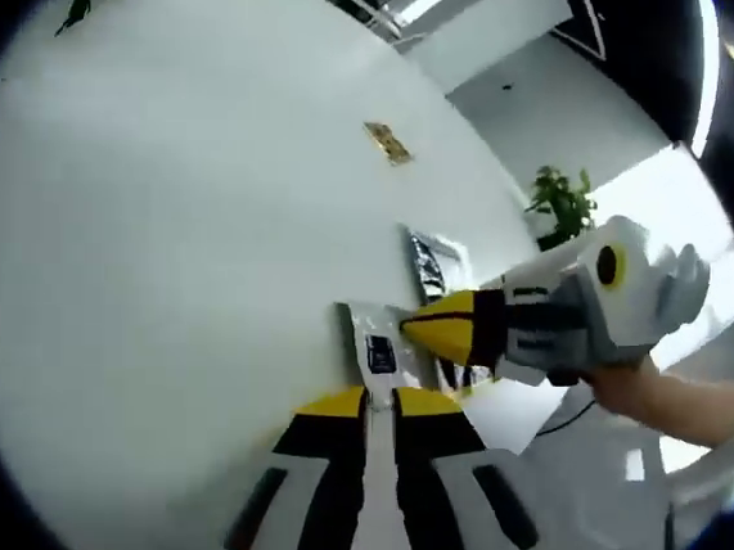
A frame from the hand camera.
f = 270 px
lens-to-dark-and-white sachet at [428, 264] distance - 9.3 inches.
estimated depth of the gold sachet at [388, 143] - 11.8 inches.
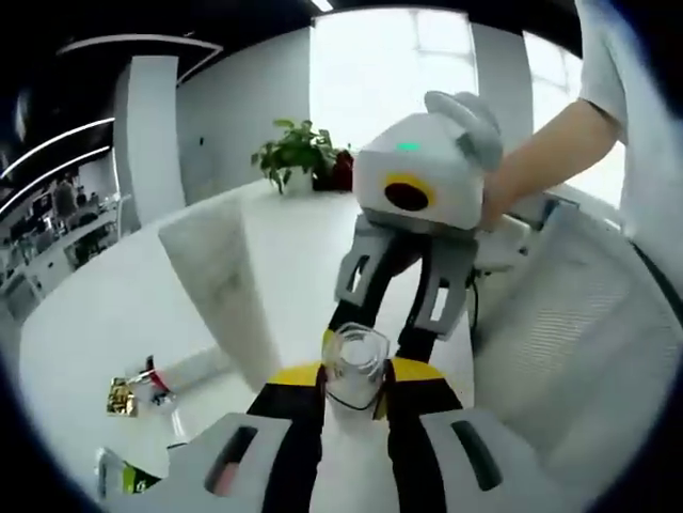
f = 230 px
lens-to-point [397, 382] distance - 3.2 inches.
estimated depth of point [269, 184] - 50.4 inches.
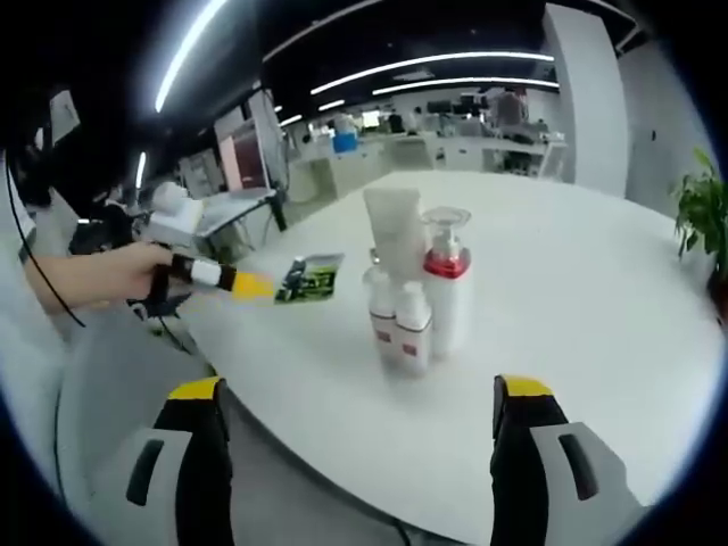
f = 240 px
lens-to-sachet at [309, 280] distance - 18.1 inches.
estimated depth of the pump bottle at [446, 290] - 7.9 inches.
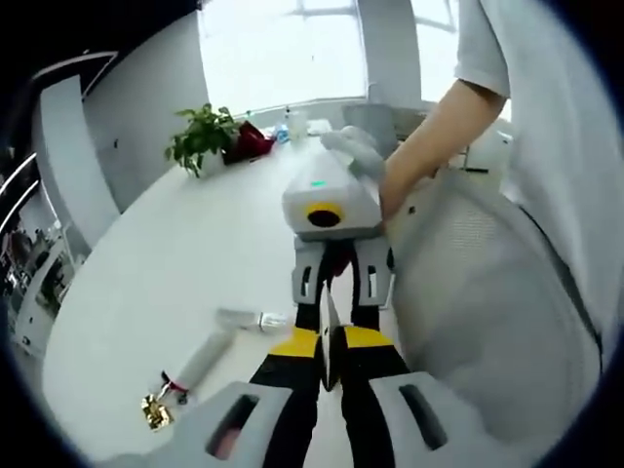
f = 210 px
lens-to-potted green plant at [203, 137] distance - 27.9 inches.
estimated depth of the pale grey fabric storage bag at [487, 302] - 6.6 inches.
